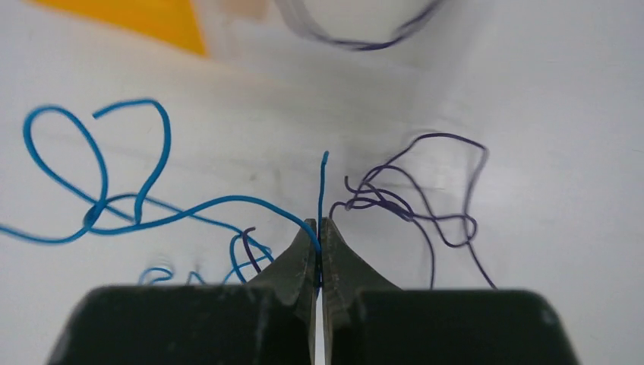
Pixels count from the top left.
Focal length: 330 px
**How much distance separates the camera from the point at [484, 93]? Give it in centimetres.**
Close to 18.0 cm.

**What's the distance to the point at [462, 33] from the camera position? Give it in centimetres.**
The point at [462, 33] sits about 17.8 cm away.

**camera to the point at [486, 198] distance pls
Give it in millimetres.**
Roughly 187 mm from the viewpoint.

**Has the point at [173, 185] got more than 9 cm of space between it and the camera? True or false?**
true

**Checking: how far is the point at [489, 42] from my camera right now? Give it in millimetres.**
Estimated at 177 mm.

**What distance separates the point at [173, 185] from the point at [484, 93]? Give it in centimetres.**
Around 20.1 cm.

